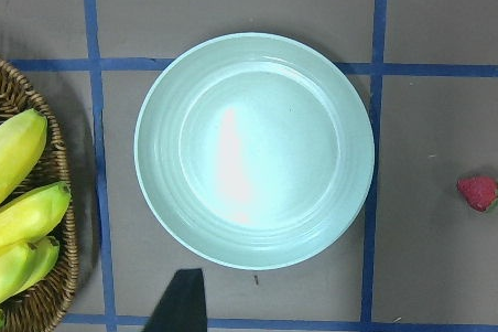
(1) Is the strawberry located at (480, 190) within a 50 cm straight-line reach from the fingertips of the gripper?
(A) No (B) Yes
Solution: B
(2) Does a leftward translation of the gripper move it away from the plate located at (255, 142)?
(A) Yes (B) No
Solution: B
